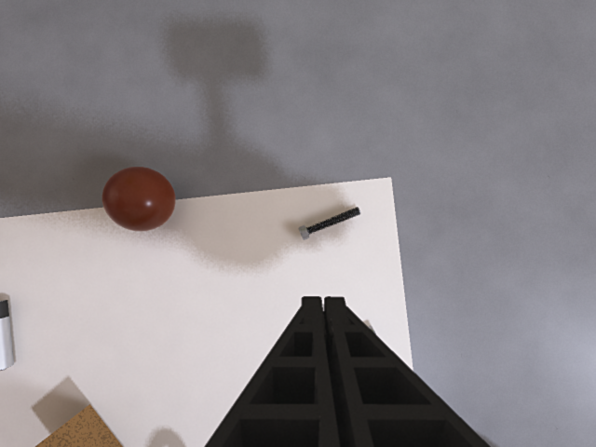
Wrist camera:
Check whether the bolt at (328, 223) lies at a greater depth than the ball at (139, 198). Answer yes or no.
yes
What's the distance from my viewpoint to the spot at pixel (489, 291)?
Somewhere near 19.2 cm.
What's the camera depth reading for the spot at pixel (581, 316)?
It's roughly 18.9 cm from the lens.
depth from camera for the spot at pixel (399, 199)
The camera is 19.6 cm from the spot at pixel (399, 199).
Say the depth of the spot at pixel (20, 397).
Around 20.0 cm.
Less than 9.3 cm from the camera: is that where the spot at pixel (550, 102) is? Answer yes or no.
no
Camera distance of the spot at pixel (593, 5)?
Maybe 19.7 cm.
